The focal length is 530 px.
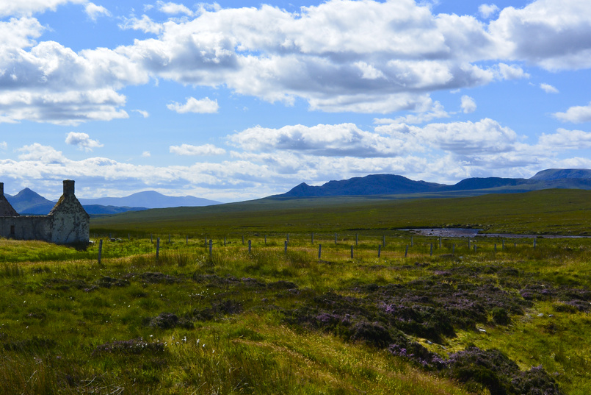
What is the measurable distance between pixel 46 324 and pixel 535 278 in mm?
28543

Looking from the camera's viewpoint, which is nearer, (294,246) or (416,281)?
(416,281)

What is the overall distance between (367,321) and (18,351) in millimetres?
11446

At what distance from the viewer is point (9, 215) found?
55.8 m

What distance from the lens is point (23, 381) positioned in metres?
7.30

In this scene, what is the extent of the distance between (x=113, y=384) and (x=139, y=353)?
9.89 ft

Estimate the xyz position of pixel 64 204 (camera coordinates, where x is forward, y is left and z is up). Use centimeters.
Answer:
(5434, 2530, -80)

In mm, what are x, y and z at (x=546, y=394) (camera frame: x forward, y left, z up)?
(15778, -6466, -5342)

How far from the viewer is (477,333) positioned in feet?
69.5

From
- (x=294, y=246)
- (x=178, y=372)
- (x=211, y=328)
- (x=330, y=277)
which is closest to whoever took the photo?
(x=178, y=372)

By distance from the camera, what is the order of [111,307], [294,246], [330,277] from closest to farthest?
[111,307], [330,277], [294,246]

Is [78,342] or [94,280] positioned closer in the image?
[78,342]

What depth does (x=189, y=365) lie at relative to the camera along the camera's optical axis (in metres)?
10.7

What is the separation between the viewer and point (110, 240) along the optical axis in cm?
6253

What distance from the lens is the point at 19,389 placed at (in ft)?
23.5

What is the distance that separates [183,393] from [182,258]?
22.8 meters

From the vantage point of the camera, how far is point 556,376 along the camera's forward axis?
17.8 metres

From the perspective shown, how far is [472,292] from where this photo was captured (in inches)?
1107

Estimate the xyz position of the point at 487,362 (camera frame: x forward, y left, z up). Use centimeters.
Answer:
(1747, -554, -505)

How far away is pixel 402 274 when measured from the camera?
3348 cm

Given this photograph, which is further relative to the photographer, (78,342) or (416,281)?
(416,281)

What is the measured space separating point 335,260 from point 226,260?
31.5 ft

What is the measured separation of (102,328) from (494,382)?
11.0 meters
